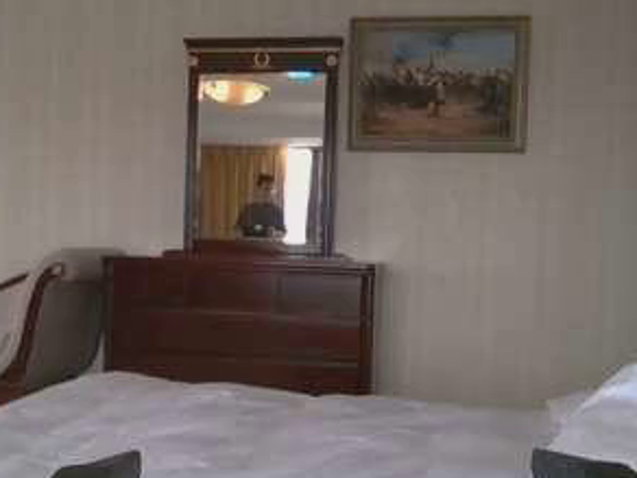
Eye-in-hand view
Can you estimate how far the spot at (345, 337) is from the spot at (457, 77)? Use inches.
about 51 inches
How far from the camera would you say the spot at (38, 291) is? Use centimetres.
about 338 centimetres
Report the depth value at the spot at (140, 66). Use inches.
about 160 inches
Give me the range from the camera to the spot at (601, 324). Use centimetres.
about 379 centimetres
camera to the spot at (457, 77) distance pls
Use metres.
about 3.87 metres
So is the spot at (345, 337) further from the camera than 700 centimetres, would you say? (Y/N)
N
